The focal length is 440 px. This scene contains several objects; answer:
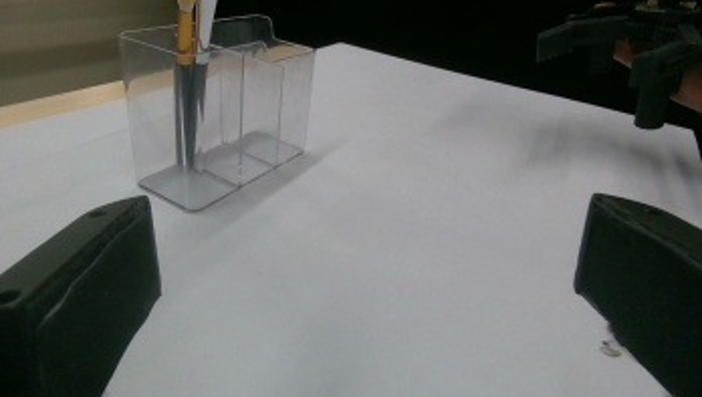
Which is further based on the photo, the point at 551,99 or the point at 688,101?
the point at 551,99

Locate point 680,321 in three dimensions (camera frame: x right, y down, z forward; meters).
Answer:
(0.049, 0.018, 0.069)

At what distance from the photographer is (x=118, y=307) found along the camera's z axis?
0.231 feet

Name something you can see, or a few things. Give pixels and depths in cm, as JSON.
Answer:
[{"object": "pale ferrule", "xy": [206, 11], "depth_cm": 20.7}]

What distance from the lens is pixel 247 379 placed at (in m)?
0.18

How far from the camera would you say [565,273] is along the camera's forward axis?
0.912 feet

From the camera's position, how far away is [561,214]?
33.9 centimetres

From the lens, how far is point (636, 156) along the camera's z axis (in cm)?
45.5

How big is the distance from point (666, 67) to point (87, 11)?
5.457ft

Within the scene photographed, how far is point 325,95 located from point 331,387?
0.37m

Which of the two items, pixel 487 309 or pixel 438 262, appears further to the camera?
pixel 438 262

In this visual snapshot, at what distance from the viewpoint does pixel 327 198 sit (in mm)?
311

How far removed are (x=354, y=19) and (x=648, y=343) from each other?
4.866ft

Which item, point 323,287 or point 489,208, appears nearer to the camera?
point 323,287

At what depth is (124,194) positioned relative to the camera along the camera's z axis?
0.28 meters

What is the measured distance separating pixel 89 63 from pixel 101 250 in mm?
1756

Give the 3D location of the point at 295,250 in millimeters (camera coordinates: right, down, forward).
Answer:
(-33, 31, 256)

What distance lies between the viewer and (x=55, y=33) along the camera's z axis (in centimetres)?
134.6
